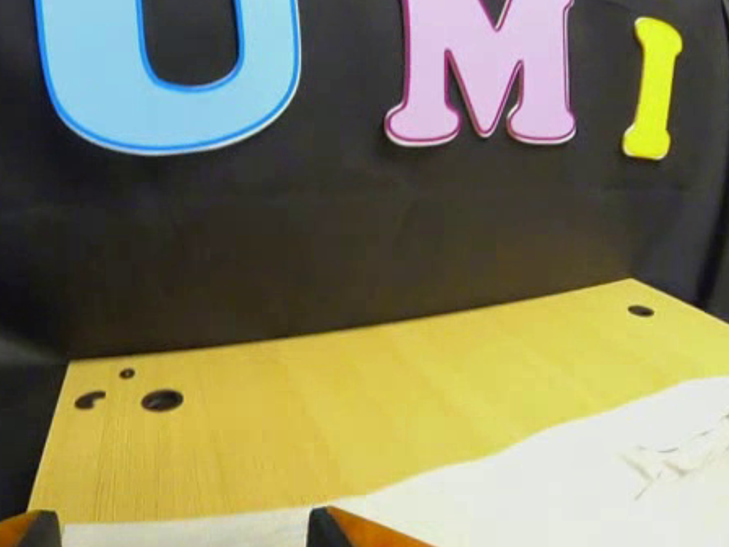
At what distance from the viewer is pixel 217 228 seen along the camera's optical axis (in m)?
0.575

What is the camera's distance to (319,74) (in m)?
0.527

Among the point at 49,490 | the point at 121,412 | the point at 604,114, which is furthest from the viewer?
the point at 604,114

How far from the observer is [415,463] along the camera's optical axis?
491mm

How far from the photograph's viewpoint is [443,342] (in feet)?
2.438

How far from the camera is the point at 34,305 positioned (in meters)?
0.519

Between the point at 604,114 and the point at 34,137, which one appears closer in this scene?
the point at 34,137

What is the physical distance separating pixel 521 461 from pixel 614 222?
525mm

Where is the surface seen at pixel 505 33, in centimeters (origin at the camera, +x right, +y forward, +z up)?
(20.6, 58.8, 33.5)

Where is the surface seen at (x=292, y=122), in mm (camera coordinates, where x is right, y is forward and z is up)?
(-71, 544, 186)

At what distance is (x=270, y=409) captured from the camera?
574mm

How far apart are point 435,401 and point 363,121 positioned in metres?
0.372

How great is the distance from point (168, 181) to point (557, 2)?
0.602 meters

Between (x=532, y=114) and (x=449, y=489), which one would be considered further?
(x=532, y=114)

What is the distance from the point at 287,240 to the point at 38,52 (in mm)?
371

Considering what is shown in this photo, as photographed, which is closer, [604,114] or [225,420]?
[225,420]

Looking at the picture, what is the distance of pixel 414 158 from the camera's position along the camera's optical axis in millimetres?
626

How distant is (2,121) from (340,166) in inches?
14.92

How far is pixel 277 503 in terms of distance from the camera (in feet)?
1.388

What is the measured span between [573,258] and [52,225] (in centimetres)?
76.8

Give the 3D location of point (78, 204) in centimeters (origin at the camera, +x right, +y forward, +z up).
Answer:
(-30.2, 49.3, 8.8)

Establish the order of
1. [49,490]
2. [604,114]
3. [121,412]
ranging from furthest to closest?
[604,114]
[121,412]
[49,490]

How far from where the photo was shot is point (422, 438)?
1.748 ft
